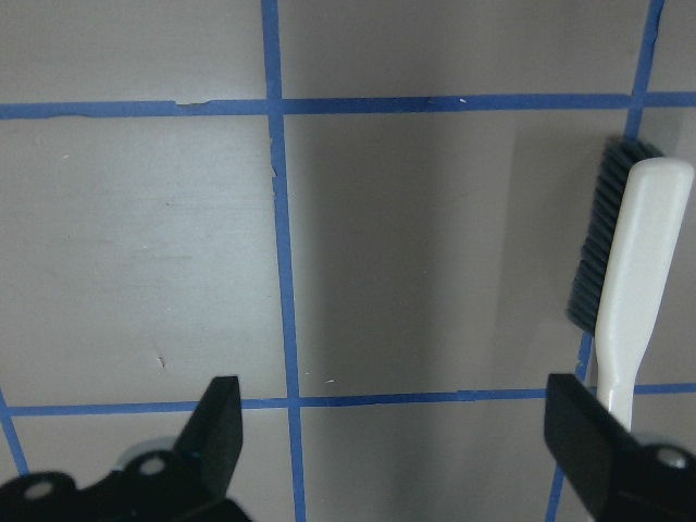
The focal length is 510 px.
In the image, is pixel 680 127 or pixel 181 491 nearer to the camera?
pixel 181 491

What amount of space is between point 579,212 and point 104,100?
33.5 centimetres

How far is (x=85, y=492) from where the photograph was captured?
9.5cm

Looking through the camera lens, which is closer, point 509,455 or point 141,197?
point 141,197

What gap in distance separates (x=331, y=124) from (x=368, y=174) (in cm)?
4.2

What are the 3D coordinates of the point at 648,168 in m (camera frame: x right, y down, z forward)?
(0.182, -0.057, 0.316)

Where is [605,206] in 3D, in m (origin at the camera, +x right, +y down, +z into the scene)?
(0.179, -0.039, 0.367)

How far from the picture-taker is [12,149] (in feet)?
1.106

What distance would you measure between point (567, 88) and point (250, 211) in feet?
0.755

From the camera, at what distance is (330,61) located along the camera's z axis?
32.4cm

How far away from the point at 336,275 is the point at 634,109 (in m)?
0.237

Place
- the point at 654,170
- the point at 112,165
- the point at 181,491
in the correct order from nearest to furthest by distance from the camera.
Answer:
the point at 181,491, the point at 654,170, the point at 112,165

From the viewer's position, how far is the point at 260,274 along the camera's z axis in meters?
0.381

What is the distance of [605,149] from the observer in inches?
13.94

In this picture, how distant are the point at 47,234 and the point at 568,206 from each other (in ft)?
1.230

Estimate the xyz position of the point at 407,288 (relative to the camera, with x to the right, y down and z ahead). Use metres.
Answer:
(0.039, 0.022, 0.390)

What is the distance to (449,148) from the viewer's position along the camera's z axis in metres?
0.349

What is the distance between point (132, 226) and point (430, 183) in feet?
0.701

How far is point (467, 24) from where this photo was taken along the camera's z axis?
0.319 metres

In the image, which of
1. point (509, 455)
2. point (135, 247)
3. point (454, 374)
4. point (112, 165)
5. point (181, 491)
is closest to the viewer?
point (181, 491)

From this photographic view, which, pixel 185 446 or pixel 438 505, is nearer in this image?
pixel 185 446

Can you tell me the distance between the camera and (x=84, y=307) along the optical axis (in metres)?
0.385

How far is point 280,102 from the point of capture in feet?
1.092
